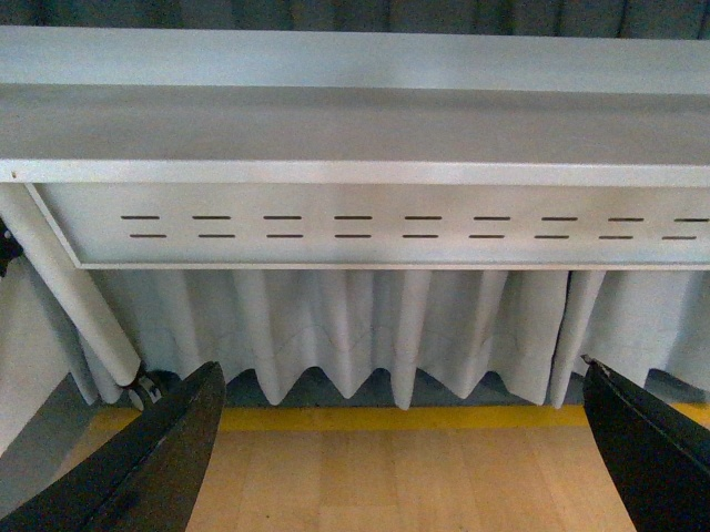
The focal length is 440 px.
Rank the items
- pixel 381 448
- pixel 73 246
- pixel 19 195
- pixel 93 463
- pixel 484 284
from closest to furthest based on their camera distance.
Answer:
1. pixel 93 463
2. pixel 19 195
3. pixel 73 246
4. pixel 484 284
5. pixel 381 448

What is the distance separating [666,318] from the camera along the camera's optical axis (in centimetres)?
72.8

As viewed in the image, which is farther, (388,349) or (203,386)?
(388,349)

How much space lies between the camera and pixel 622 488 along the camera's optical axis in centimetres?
8.6

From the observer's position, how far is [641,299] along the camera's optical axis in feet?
2.246

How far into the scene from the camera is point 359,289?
713 mm

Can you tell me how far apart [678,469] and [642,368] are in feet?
2.624

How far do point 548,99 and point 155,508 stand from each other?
0.577 metres

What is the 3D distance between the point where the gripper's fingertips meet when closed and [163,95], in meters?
0.503

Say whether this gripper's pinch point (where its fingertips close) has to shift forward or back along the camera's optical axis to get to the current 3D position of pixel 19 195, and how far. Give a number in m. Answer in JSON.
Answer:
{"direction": "forward", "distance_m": 0.331}

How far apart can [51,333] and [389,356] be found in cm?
52.4

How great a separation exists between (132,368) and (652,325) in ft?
2.681

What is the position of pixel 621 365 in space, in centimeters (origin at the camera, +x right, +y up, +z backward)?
(44.6, -15.5, -73.3)

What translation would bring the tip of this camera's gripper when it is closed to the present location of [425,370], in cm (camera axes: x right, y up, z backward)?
(12.1, -15.8, -70.8)

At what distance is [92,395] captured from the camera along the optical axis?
719 mm

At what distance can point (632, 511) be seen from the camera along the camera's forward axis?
83 mm

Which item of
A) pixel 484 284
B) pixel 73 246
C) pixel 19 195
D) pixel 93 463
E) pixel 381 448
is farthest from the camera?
pixel 381 448

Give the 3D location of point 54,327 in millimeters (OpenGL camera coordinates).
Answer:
(-450, -83, -658)

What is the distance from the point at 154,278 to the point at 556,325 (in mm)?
629

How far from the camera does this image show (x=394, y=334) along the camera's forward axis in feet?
2.416

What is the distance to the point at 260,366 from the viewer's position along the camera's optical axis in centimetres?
73.4

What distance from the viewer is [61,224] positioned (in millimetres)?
479

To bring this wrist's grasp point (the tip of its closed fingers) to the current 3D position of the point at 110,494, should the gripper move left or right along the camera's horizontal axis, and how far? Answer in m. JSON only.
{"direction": "left", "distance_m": 0.044}

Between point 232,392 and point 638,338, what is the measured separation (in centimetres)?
70.2

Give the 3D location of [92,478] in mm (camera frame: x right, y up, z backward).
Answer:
(-39, -31, -66)

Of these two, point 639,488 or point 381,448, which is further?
point 381,448

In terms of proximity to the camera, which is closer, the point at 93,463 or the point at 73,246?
the point at 93,463
